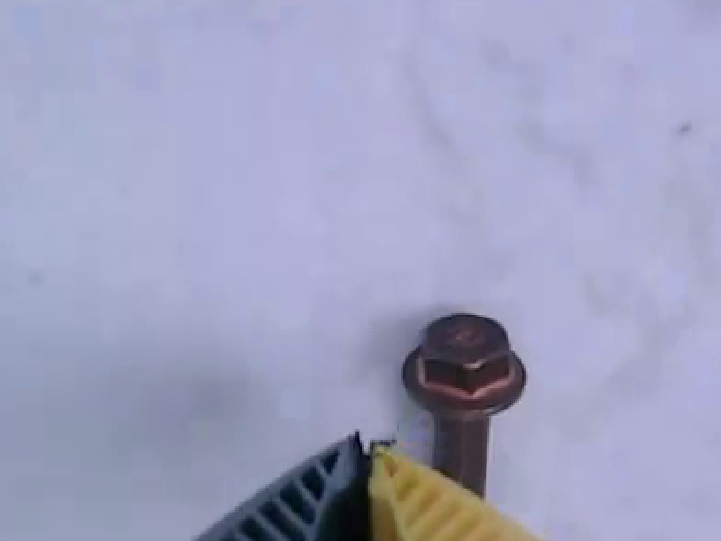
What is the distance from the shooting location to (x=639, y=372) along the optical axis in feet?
0.494

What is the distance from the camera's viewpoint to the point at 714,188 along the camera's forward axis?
13.6cm

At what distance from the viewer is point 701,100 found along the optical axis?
130mm

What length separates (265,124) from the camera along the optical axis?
0.439 ft

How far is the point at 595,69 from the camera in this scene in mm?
129

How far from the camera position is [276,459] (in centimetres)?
16.1

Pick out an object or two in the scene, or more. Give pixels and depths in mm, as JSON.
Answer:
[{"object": "copper-coloured bolt", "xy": [464, 376], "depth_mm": 133}]

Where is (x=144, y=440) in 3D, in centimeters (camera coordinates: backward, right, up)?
(-16.0, -4.1, -3.2)

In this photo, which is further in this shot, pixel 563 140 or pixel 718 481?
pixel 718 481

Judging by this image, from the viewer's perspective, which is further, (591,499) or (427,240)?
(591,499)

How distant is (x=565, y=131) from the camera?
0.435ft

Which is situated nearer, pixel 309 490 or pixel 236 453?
pixel 309 490

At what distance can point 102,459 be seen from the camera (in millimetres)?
161

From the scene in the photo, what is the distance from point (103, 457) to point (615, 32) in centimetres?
11.8

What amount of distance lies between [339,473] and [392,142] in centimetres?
5.3

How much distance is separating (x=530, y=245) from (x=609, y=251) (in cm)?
1.4

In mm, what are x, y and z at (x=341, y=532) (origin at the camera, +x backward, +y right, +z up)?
(-111, -3, -36)

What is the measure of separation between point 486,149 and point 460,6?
2.2 cm
